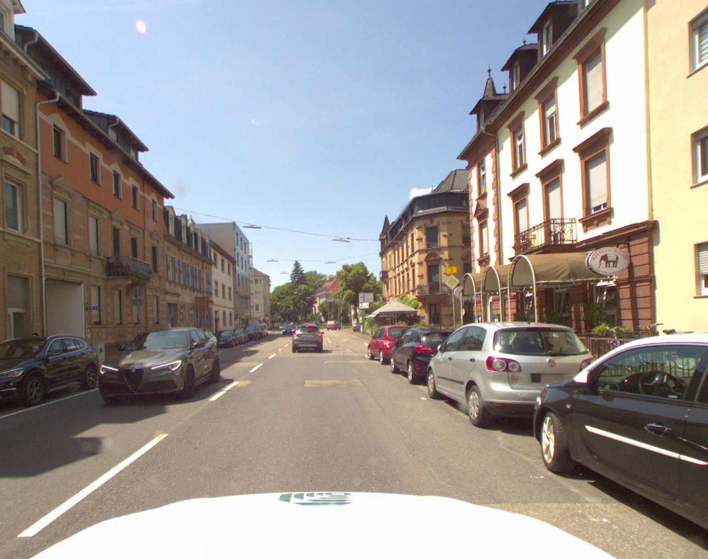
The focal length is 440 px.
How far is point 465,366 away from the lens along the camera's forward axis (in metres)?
7.28

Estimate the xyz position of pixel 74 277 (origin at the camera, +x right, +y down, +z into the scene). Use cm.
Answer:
(-1197, -10, 1786)

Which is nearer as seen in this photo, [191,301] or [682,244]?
[682,244]

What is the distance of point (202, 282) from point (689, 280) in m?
36.0

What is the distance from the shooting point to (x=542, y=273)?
14.6m

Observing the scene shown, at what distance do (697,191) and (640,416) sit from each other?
438 inches

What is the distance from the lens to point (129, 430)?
20.6ft

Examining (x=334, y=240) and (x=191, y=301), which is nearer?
(x=334, y=240)

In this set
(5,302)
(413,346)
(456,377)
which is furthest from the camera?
(5,302)

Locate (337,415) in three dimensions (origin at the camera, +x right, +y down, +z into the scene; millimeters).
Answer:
(-317, 2282, 7362)

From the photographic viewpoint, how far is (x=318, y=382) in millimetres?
11528

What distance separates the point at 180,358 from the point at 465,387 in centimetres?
617

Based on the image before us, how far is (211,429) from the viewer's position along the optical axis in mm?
6256

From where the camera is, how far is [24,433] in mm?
6282

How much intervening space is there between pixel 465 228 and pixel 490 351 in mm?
36033

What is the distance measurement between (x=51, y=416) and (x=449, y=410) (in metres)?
7.33

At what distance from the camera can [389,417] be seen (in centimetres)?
720

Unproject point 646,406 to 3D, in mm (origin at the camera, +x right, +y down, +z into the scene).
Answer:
(2134, 942, 3449)

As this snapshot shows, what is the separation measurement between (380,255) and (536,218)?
153ft

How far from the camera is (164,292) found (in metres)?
29.5

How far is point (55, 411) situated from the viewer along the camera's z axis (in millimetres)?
8145

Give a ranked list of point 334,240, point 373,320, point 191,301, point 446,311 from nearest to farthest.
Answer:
point 334,240, point 191,301, point 446,311, point 373,320

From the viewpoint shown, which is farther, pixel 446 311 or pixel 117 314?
pixel 446 311
